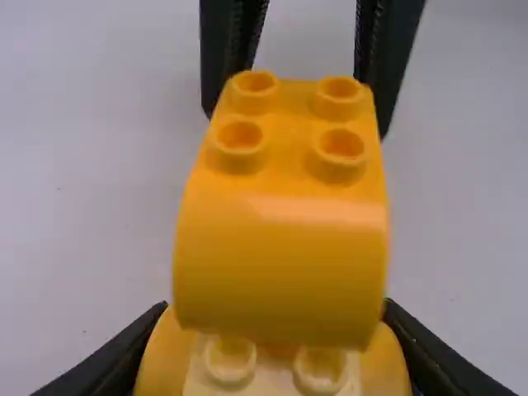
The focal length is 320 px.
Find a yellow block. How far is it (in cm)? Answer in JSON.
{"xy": [283, 233], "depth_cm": 4.8}
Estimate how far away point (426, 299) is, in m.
0.114
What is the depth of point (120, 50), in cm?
21.0
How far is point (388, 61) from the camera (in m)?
0.070
